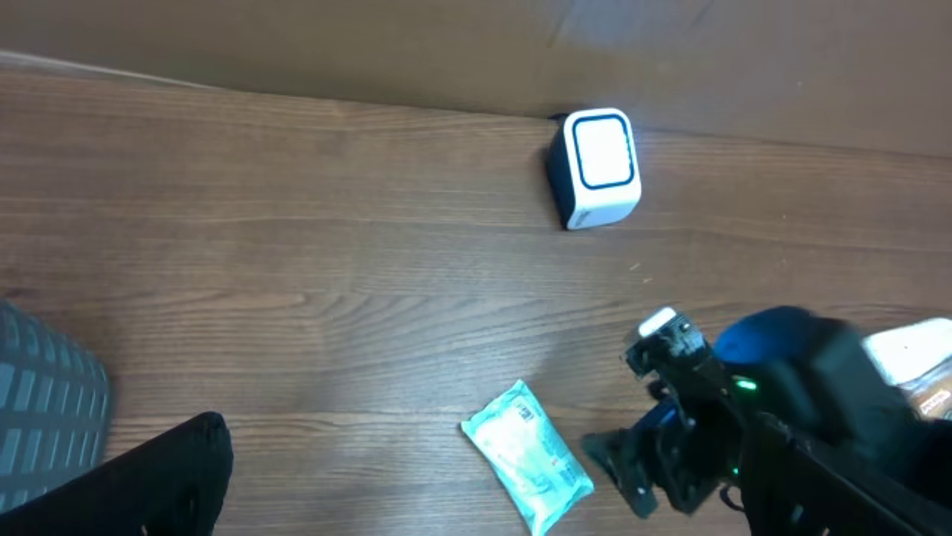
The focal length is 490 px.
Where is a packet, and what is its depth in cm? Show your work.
Pixel: (510, 431)
Endpoints: (499, 478), (560, 437)
Apparent span = √((560 - 499)² + (478 - 437)²) = 73 px
Physical span ≈ 7.7 cm
Depth = focal length · physical span / apparent span = 490 · 7.7 / 73 = 51.7 cm
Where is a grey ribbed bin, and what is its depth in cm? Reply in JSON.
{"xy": [54, 380], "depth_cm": 34.1}
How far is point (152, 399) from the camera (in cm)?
45.5
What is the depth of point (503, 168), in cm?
62.1
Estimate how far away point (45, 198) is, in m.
0.50
